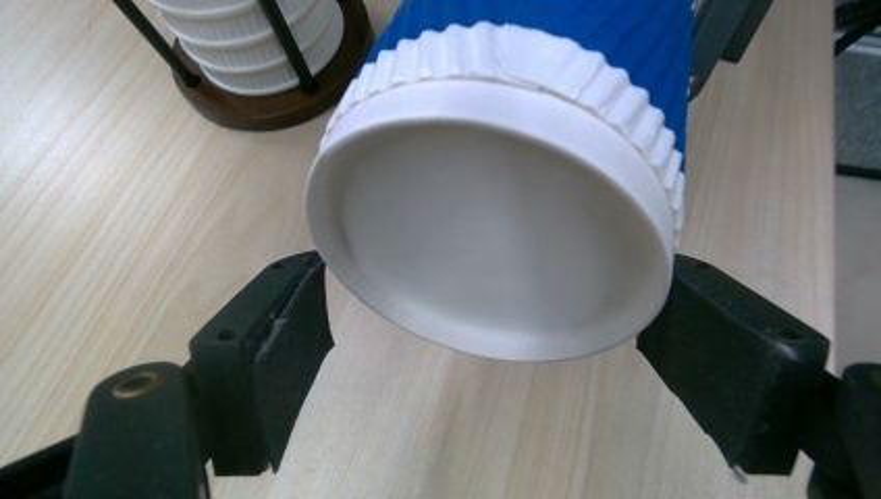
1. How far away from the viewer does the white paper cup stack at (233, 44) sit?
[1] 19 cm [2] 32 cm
1
